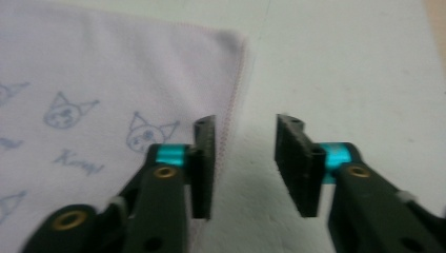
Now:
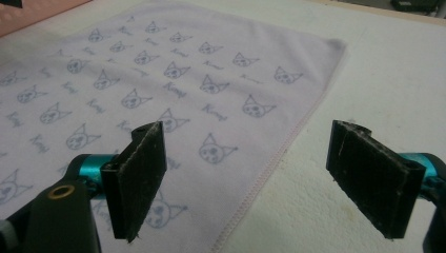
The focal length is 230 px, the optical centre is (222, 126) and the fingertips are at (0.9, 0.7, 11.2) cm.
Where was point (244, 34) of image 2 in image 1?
[73, 44]
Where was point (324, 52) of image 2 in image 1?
[214, 60]
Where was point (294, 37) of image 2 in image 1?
[160, 37]
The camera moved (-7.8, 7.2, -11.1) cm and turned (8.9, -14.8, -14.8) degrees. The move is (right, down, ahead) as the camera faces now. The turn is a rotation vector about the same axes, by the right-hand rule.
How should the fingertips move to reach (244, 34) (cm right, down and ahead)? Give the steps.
In image 1: (73, 44)
Lens distortion: small
With the camera's turn undone = (73, 44) rotated by (-8.9, 14.8, 14.8) degrees = (168, 66)
Shift in x = 168 - 244 = -76 px
Pixels from centre = 168 - 222 = -54 px
Depth = (focal length * move right - pixels from centre * move ahead) / shift = (230 * (-7.8) - (-54) * (-11.1)) / (-76) = (-1794 - 599.4) / (-76) = -2393.4 / (-76) = 31.5 cm
Right of the camera = (x - centre x) * depth / focal length = (244 - 222) * 31.5 / 230 = 3.0 cm
Down from the camera = (y - centre y) * depth / focal length = (34 - 126) * 31.5 / 230 = -12.6 cm
From the fingertips = (right, down, depth) - fingertips = (3.0, -12.6, 31.5) - (0.9, 0.7, 11.2) = (2.1, -13.3, 20.3) cm
Would closing now pinch that exact spot? no
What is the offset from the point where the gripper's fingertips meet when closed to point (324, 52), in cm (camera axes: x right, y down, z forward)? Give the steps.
In image 1: (214, 60)
Lens distortion: small
With the camera's turn undone = (214, 60) rotated by (-8.9, 14.8, 14.8) degrees = (286, 103)
Shift in y = 103 - 52 = 51 px
Pixels from centre = 103 - 126 = -23 px
Depth = (focal length * move down - pixels from centre * move ahead) / shift = (230 * 7.2 - (-23) * (-11.1)) / 51 = (1656 - 255.3) / 51 = 1400.7 / 51 = 27.5 cm
Right of the camera = (x - centre x) * depth / focal length = (324 - 222) * 27.5 / 230 = 12.2 cm
Down from the camera = (y - centre y) * depth / focal length = (52 - 126) * 27.5 / 230 = -8.8 cm
From the fingertips = (right, down, depth) - fingertips = (12.2, -8.8, 27.5) - (0.9, 0.7, 11.2) = (11.3, -9.5, 16.3) cm
Would closing now pinch that exact spot? no
